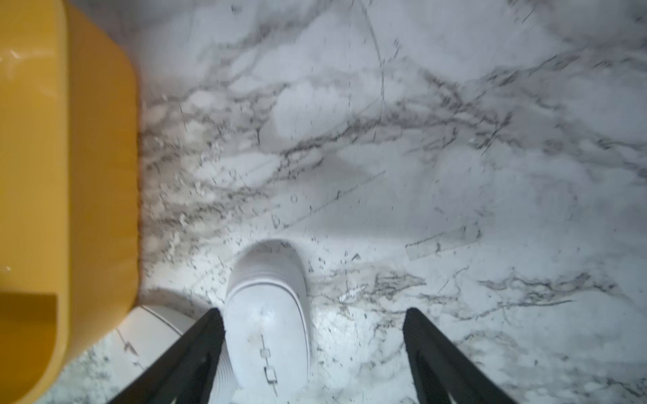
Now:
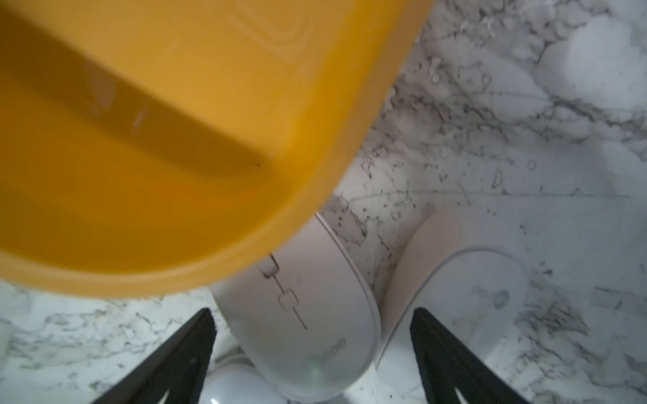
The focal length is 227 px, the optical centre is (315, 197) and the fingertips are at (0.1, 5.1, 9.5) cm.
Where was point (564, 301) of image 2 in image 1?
[385, 269]
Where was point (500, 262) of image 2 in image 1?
[255, 291]
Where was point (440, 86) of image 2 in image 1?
[207, 194]
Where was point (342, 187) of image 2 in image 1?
[181, 283]
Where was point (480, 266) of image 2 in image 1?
[245, 300]
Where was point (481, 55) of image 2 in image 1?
[221, 163]
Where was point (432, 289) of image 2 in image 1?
[228, 327]
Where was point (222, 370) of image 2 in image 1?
out of view
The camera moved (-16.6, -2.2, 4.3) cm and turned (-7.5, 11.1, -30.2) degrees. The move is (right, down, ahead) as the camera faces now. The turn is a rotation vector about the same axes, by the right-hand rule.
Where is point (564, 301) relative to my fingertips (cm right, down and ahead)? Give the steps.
Same point in image 1: (385, 269)
Lens distortion: small
Corrected for the turn = (385, 269) rotated by (7.5, -11.1, 30.2) degrees = (304, 250)
Parallax in x = 304 − 564 = -260 px
Pixels from centre = 304 − 315 = -11 px
Depth = (focal length × move right − pixels from centre × move ahead) ÷ parallax = (227 × (-16.6) − (-11) × 4.3) ÷ (-260) = (-3768.2 − (-47.3)) ÷ (-260) = -3720.9 ÷ (-260) = 14.3 cm
Right of the camera ≈ 15.7 cm
Down from the camera ≈ 6.2 cm
From the fingertips = (right, down, depth) − fingertips = (15.7, 6.2, 14.3) − (0.1, 5.1, 9.5) = (15.6, 1.1, 4.8) cm
Is that point where the fingertips would close? no
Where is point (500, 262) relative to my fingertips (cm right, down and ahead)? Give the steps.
Same point in image 1: (255, 291)
Lens distortion: small
Corrected for the turn = (255, 291) rotated by (7.5, -11.1, 30.2) degrees = (175, 210)
Parallax in x = 175 − 500 = -325 px
Pixels from centre = 175 − 315 = -140 px
Depth = (focal length × move right − pixels from centre × move ahead) ÷ parallax = (227 × (-16.6) − (-140) × 4.3) ÷ (-325) = (-3768.2 − (-602)) ÷ (-325) = -3166.2 ÷ (-325) = 9.7 cm
Right of the camera ≈ 8.0 cm
Down from the camera ≈ 2.6 cm
From the fingertips = (right, down, depth) − fingertips = (8.0, 2.6, 9.7) − (0.1, 5.1, 9.5) = (7.9, -2.5, 0.2) cm
Is that point where the fingertips would close? no
